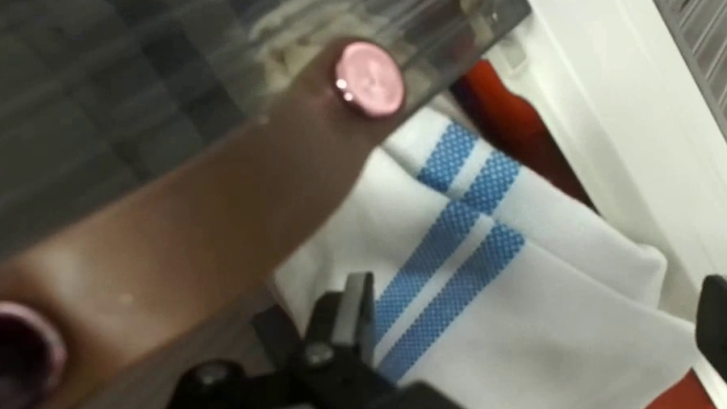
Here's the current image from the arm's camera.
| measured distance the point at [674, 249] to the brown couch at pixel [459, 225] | Not found. |
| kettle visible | No. |
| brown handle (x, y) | [171, 219] |
